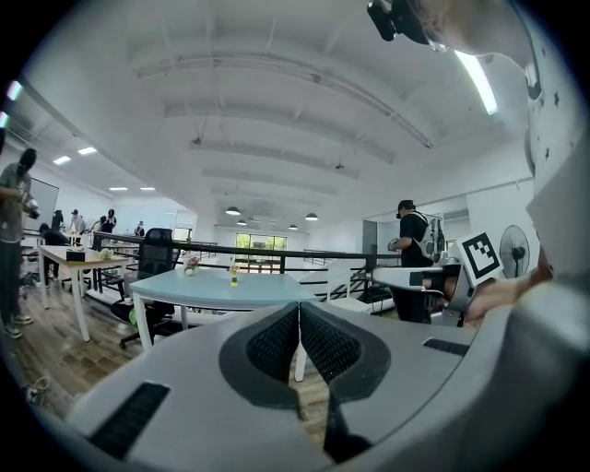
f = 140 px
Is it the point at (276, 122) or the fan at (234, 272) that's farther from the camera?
That would be the point at (276, 122).

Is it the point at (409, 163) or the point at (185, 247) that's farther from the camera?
That would be the point at (409, 163).

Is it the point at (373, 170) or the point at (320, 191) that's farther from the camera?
That would be the point at (320, 191).

